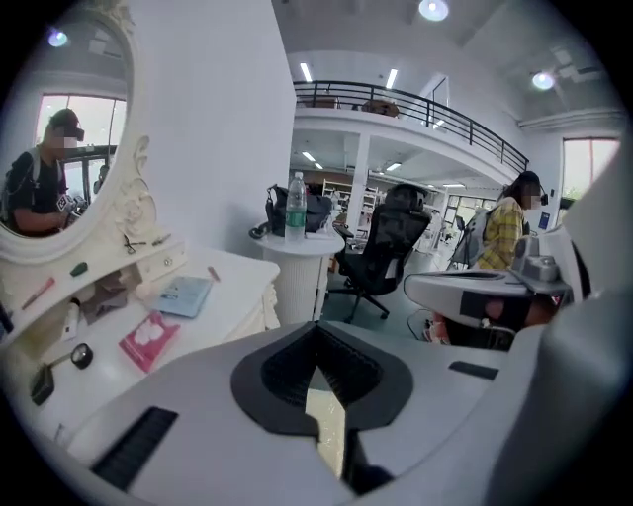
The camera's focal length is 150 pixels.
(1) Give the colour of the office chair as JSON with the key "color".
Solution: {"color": "black"}
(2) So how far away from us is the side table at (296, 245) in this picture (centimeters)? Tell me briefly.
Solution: Depth: 70 cm.
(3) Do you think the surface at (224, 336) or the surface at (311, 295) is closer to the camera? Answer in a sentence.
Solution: It's the surface at (224, 336).
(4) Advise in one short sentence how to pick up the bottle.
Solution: Grip it gently around the middle and keep it upright so that the thin plastic isn't crushed.
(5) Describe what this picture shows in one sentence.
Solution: A wide-angle view from a gripper shows a white dressing table with a mirror and small items, a round stand with a bottle on it, a black office chair and a person in a yellow plaid shirt, in a bright room with a railed upper level.
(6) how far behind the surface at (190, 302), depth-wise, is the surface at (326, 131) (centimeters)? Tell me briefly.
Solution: About 249 cm further away.
